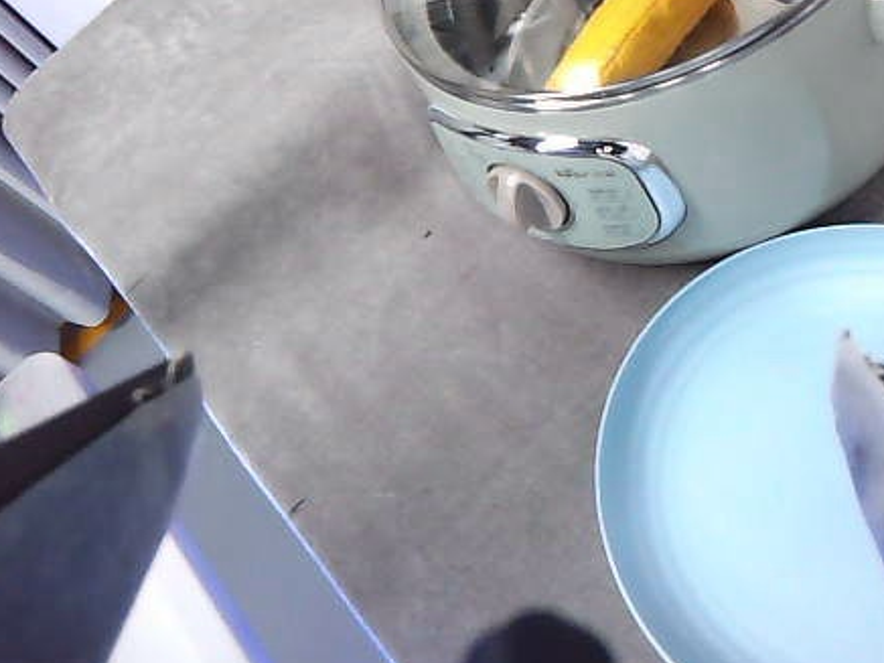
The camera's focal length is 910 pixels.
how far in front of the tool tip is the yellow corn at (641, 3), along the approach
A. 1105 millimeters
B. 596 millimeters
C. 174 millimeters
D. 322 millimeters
D

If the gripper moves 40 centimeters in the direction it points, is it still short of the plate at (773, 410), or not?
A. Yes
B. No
B

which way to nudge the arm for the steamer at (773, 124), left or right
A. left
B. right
B

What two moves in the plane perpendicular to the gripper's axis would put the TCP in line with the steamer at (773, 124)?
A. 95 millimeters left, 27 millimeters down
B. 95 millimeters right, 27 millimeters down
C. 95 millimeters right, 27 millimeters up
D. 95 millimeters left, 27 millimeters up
B

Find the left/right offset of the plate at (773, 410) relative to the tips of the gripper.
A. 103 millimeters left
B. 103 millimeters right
B

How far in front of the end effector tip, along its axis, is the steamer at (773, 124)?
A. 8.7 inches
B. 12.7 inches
A

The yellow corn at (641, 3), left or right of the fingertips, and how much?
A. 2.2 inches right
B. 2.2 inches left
A

